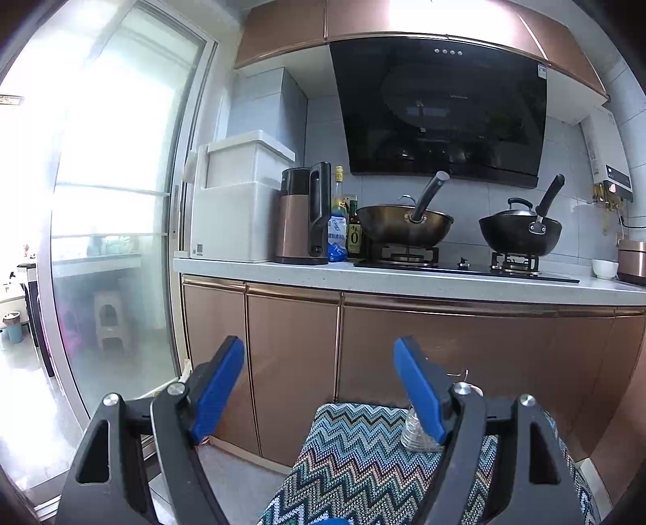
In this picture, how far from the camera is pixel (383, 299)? 52.3 cm
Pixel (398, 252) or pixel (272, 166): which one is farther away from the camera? pixel (398, 252)
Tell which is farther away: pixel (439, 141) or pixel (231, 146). pixel (439, 141)
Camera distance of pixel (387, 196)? 103.5 cm
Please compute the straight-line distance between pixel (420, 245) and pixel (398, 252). 11.8 cm
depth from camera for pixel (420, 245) 73.9 cm
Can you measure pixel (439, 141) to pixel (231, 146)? 77.6 cm
